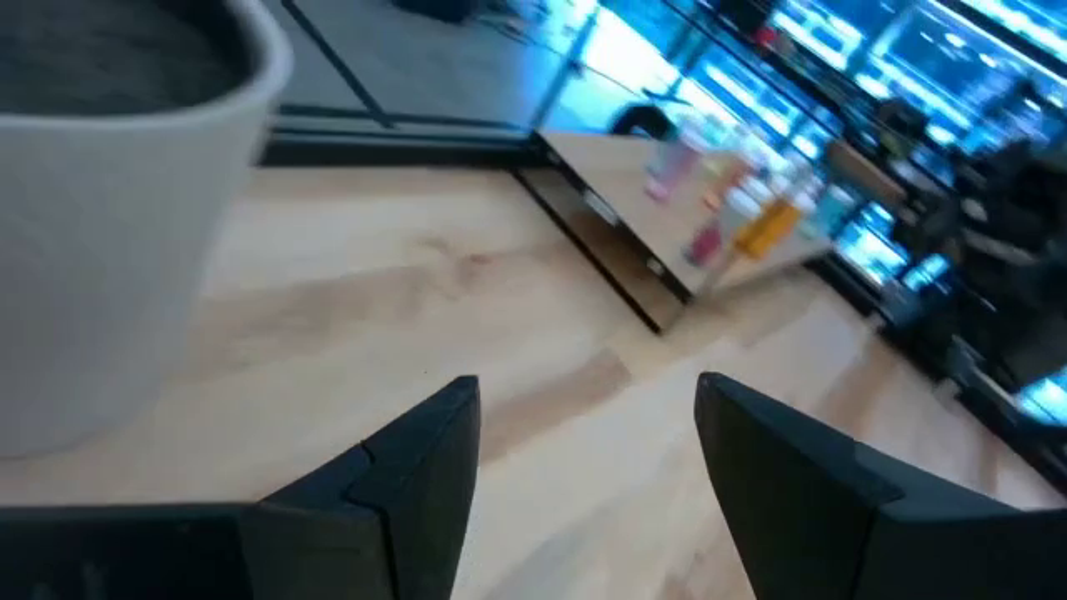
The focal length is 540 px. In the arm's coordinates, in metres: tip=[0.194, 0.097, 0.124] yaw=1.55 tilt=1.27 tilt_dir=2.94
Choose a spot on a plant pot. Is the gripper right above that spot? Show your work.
Plant pot: at (120, 184)
Spot straight below the gripper: below the image
Offset right in the image: about -0.103 m
Offset up in the image: about 0.034 m
Image right, in the arm's axes = (cos(yaw), sin(yaw)) = (cos(1.55), sin(1.55)) = (0.021, 1.000)
Image up, in the arm's axes = (-sin(yaw), cos(yaw)) = (-1.000, 0.021)
Move = offset right * image right + offset up * image up = -0.103 * (0.021, 1.000) + 0.034 * (-1.000, 0.021) = (-0.036, -0.102) m
New position = tip + move = (0.194, 0.097) + (-0.036, -0.102) = (0.158, -0.005) m
Distance to move = sqrt((-0.036)^2 + (-0.102)^2) = 0.108 m
Lined up (within 0.02 m)? 0.108 >= 0.02, so no
